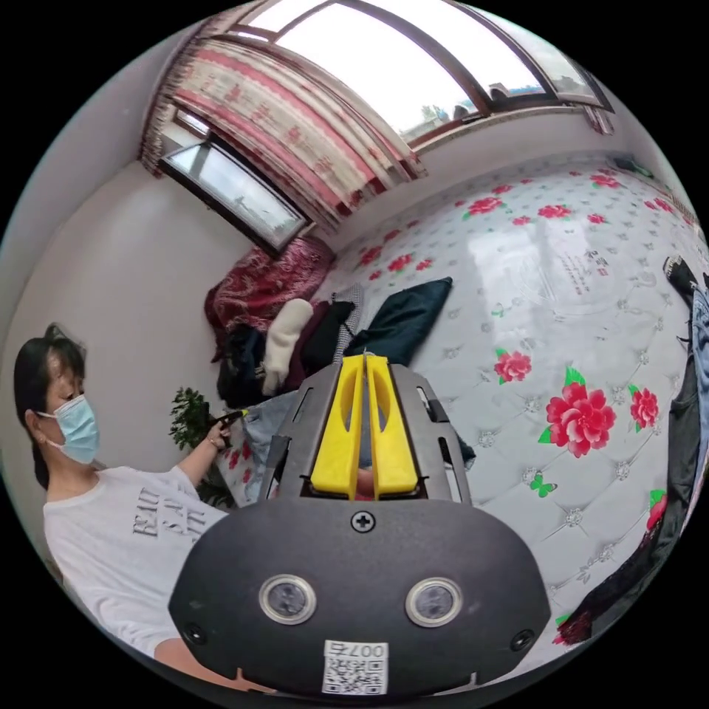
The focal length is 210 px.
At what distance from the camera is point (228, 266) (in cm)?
143.2

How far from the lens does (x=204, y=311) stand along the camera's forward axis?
132.3cm

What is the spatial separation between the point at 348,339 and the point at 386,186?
996 millimetres

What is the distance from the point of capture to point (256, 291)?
124.5cm

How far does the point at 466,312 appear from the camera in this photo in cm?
47.5

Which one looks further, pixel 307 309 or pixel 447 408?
pixel 307 309

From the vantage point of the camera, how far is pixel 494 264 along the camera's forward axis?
48.1cm

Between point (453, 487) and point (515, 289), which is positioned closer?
point (453, 487)

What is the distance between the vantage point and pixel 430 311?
516mm

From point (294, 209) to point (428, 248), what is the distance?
129.2cm

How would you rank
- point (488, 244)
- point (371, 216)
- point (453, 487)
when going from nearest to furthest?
point (453, 487) < point (488, 244) < point (371, 216)

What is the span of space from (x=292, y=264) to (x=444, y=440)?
1.58 m

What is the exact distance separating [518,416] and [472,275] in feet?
1.39

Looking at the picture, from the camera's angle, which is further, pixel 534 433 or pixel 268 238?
pixel 268 238

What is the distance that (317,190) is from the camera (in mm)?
1048

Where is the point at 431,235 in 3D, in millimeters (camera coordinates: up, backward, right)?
(564, -790, 339)

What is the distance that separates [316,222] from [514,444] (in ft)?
5.26

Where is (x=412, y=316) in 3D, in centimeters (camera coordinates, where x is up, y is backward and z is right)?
(13.0, -56.3, 16.0)

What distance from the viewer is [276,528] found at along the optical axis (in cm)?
4.2

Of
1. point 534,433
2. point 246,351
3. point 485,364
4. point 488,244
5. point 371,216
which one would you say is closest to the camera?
point 534,433

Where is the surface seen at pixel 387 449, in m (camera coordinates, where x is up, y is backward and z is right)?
(-0.030, -0.069, 0.011)

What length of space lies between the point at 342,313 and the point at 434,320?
364mm

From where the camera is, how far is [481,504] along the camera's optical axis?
24.9cm
